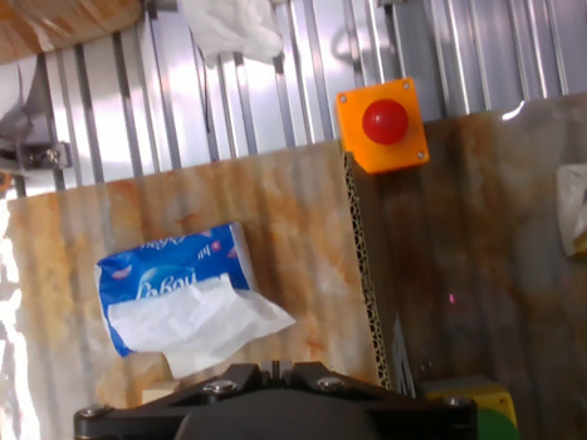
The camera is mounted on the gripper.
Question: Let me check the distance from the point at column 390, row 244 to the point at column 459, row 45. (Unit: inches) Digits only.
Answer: 8.4

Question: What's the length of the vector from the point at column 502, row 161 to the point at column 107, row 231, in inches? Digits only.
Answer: 16.0

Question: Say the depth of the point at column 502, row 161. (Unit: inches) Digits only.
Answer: 22.7

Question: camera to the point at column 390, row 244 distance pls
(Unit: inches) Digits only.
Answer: 22.6

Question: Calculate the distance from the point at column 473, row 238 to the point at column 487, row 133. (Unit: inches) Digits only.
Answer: 4.2

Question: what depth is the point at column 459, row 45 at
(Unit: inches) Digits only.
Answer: 22.8

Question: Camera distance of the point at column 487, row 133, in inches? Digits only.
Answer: 22.7

